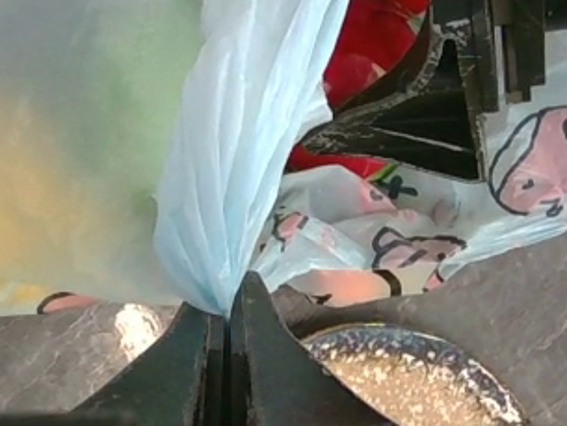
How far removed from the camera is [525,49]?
0.866 ft

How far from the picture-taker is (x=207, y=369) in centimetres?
9.8

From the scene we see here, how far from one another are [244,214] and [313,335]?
0.264 meters

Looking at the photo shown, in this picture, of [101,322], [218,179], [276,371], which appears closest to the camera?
[276,371]

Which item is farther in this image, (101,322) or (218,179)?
(101,322)

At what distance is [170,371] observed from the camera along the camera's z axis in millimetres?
95

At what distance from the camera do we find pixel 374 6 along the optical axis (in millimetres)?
344

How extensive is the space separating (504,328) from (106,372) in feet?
0.845

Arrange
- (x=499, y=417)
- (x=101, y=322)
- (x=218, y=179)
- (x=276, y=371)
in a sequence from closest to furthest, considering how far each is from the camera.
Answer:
1. (x=276, y=371)
2. (x=218, y=179)
3. (x=101, y=322)
4. (x=499, y=417)

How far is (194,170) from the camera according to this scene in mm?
133

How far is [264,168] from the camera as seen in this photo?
137 mm

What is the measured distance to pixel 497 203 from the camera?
32.2 cm

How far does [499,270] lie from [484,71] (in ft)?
0.861

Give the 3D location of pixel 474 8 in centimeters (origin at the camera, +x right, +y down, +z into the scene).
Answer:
(5.7, -6.1, 22.1)

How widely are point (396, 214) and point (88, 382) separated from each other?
0.165 metres

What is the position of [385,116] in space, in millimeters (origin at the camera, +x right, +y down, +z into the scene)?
(40, -38, 289)

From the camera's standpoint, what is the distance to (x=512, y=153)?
31.8cm

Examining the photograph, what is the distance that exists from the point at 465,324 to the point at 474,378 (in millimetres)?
35

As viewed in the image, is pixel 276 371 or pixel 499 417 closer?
pixel 276 371

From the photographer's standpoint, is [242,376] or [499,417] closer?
[242,376]

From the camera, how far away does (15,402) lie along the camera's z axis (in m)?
0.327

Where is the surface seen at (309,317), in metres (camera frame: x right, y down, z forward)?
(0.014, 0.057, 0.403)

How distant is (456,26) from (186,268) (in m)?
0.135
